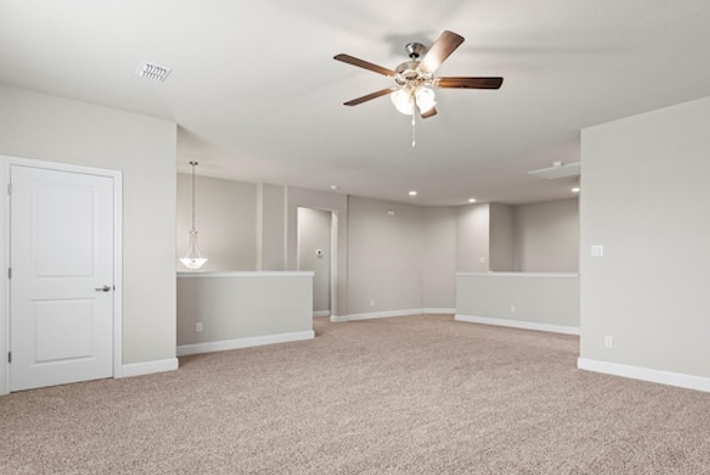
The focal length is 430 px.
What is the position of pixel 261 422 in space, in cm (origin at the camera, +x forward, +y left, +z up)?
(300, 65, -131)

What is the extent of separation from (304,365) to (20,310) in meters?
2.60

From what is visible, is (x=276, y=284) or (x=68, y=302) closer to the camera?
(x=68, y=302)

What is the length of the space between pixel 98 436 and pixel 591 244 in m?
4.61

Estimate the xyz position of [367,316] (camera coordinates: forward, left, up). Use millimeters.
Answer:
(9287, -314, -1752)

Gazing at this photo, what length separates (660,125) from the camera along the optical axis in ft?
12.7

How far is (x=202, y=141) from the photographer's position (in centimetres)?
551

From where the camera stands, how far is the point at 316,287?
382 inches

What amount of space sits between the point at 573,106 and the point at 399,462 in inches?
137

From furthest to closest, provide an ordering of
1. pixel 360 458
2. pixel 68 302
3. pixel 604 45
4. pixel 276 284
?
pixel 276 284 → pixel 68 302 → pixel 604 45 → pixel 360 458

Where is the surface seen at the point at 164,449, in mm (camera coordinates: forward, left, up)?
(2590, 1129, -1275)

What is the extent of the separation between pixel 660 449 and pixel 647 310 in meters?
1.94

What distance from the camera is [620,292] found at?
160 inches

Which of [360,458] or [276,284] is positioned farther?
[276,284]

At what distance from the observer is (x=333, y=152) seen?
230 inches

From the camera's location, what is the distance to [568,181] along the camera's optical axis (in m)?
7.31

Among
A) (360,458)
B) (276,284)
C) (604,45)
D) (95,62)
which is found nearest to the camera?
(360,458)

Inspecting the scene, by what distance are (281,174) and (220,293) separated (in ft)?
7.75

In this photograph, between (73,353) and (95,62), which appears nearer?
(95,62)

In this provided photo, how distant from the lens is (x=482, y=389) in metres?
3.63

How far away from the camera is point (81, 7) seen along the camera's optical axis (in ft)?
9.11

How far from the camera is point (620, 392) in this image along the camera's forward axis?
11.3ft

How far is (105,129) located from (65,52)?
1.18 meters
